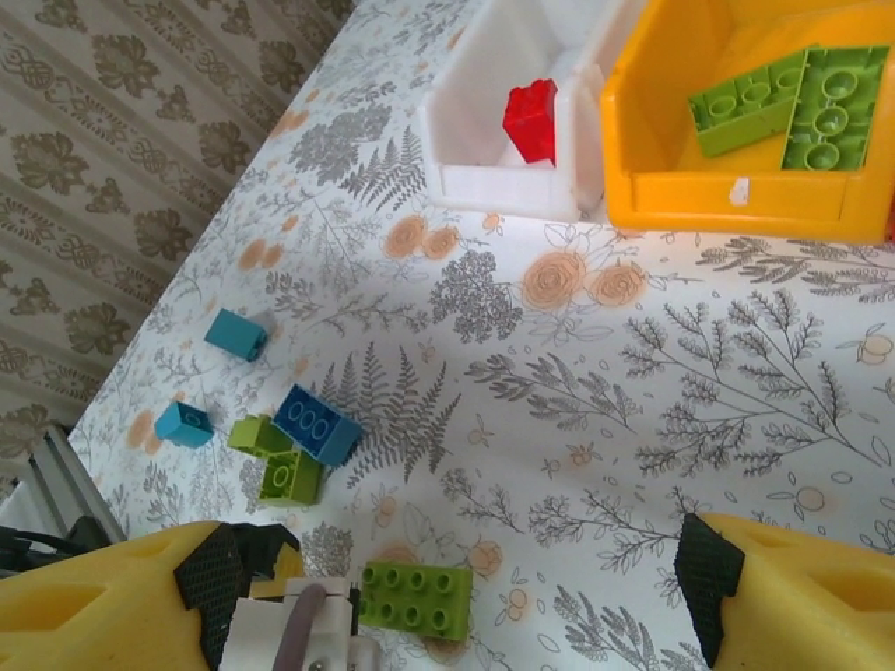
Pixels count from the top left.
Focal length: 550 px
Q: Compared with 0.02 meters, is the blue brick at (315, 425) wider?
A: yes
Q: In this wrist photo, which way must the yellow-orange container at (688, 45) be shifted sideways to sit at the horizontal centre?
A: left
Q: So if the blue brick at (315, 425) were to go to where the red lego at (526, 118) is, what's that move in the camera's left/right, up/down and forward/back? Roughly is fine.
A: right by 0.14 meters, then up by 0.20 meters, then back by 0.01 meters
